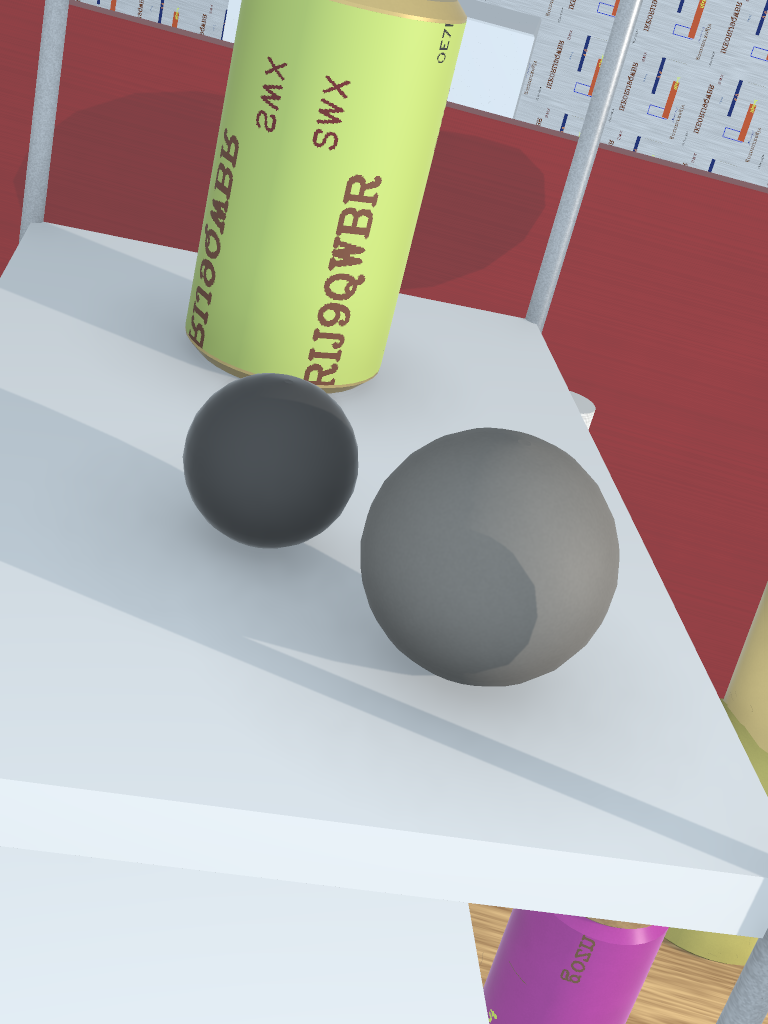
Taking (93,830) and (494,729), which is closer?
(93,830)

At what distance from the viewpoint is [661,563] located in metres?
0.968

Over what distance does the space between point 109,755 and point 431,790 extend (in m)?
0.063

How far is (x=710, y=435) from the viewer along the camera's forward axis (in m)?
0.920

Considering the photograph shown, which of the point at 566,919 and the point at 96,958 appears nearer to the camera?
the point at 96,958

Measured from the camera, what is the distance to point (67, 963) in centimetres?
43.0

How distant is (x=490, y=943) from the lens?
75.4 cm

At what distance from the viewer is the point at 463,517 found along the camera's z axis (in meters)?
0.267

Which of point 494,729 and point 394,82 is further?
point 394,82

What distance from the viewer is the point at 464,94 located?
9.368ft

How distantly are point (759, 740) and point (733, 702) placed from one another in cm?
2.7

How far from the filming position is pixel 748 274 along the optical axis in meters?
0.869

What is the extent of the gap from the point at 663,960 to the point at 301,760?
58.3 cm

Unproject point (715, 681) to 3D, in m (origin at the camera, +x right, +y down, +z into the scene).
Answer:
(0.250, 0.128, 1.003)

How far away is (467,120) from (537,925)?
50.5 centimetres

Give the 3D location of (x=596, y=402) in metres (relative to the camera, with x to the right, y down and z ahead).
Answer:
(0.147, -0.076, 0.922)

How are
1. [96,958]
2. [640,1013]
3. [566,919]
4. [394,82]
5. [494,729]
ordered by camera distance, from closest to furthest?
[494,729] → [394,82] → [96,958] → [566,919] → [640,1013]

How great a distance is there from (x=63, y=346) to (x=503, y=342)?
0.578 ft

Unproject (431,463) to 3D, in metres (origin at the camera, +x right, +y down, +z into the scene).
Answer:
(0.010, -0.010, 0.278)

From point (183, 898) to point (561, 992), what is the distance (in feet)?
0.719

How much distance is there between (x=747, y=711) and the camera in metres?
0.749

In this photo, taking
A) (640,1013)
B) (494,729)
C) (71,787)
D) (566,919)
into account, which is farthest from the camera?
(640,1013)

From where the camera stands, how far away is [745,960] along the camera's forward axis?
2.554ft
